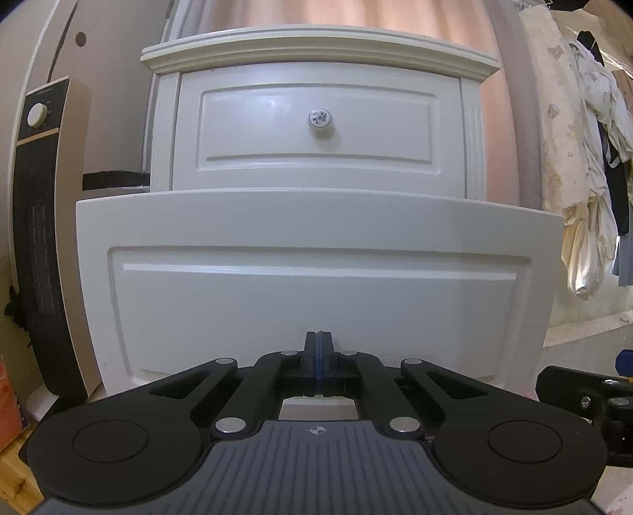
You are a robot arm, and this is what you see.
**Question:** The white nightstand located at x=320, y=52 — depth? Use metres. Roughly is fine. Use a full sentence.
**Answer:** The depth of the white nightstand located at x=320, y=52 is 0.31 metres.

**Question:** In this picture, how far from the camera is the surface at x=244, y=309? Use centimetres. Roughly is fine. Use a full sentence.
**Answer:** Measured from the camera, the surface at x=244, y=309 is 18 centimetres away.

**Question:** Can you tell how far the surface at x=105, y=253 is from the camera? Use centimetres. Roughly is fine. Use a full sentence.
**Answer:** Along the camera's viewing axis, the surface at x=105, y=253 is 18 centimetres out.

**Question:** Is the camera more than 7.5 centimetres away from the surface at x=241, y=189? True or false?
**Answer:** true

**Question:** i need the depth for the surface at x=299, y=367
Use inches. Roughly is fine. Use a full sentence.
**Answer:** Relative to the camera, the surface at x=299, y=367 sits at a depth of 4 inches.

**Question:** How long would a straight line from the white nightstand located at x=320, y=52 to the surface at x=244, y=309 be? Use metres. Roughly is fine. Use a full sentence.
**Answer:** The vector from the white nightstand located at x=320, y=52 to the surface at x=244, y=309 has a length of 0.33 metres.

